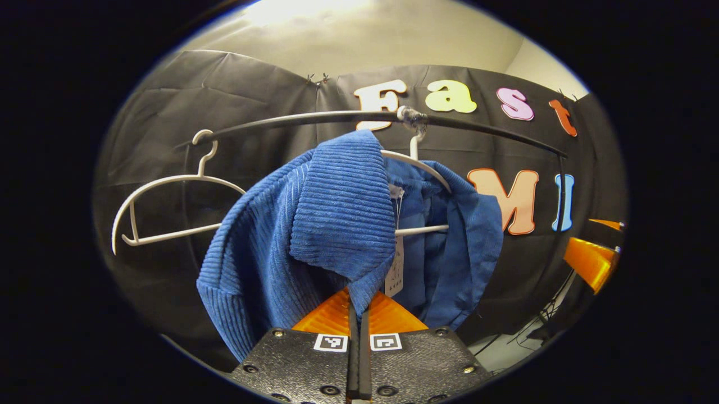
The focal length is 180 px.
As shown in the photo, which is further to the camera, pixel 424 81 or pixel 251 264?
pixel 424 81

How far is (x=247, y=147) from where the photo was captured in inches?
22.32

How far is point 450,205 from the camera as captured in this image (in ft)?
0.85

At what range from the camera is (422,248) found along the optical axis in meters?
0.26

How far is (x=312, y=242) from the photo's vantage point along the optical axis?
97mm

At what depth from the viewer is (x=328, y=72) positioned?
881 millimetres

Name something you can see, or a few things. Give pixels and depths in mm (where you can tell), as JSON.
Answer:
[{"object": "black rail", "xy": [303, 119], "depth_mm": 204}, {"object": "empty white hanger", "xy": [168, 207]}, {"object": "blue corduroy garment", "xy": [337, 224], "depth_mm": 98}]

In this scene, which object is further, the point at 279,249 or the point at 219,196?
the point at 219,196

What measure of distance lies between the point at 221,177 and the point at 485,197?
2.354 feet

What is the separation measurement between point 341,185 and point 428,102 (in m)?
0.80

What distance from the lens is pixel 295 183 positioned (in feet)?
0.36

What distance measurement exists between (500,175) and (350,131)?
711 millimetres

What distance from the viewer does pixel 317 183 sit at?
0.10 m

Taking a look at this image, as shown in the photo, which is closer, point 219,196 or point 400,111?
point 400,111

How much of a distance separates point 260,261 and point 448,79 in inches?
39.43

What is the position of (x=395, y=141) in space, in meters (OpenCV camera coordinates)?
(0.155, -0.307, 0.708)

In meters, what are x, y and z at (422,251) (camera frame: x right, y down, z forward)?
(0.096, 0.081, 0.255)

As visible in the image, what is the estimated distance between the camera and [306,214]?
0.10 m
